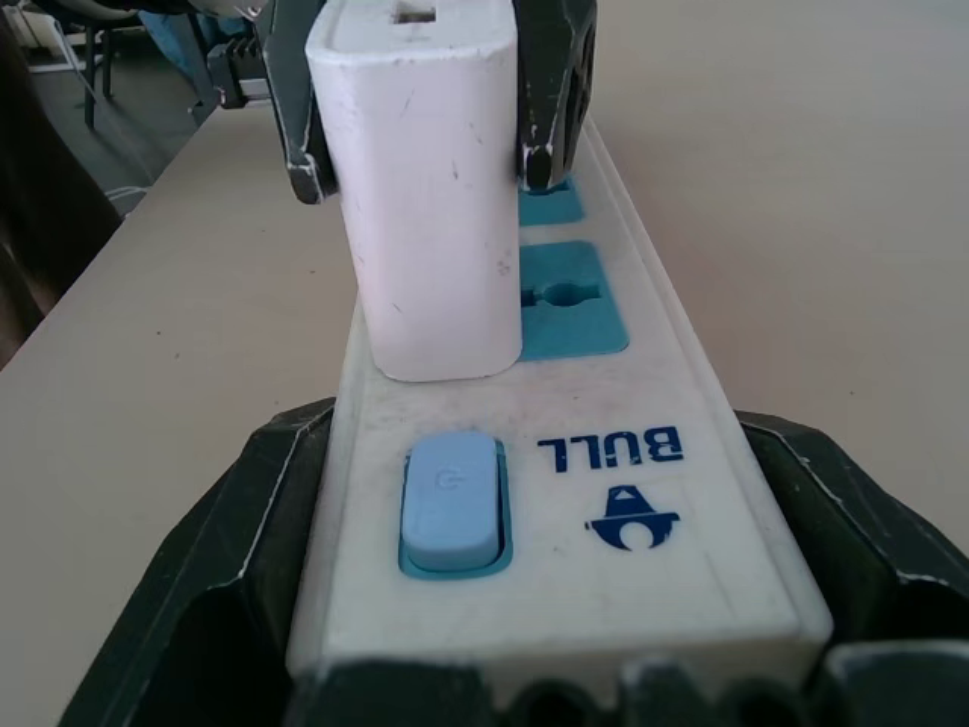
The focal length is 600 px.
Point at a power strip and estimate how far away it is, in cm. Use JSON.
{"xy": [606, 500], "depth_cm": 7.1}
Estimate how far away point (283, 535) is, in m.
0.07
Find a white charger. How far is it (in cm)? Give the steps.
Pixel: (433, 212)
Edge pixels: (340, 191), (517, 188)
Size in pixels = √((517 − 340)² + (191 − 188)²) = 177 px
Real size ≈ 2.2 cm
Depth = focal length × real size / size in pixels = 600 × 2.2 / 177 = 7.5 cm
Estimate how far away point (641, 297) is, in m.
0.10
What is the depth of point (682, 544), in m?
0.07
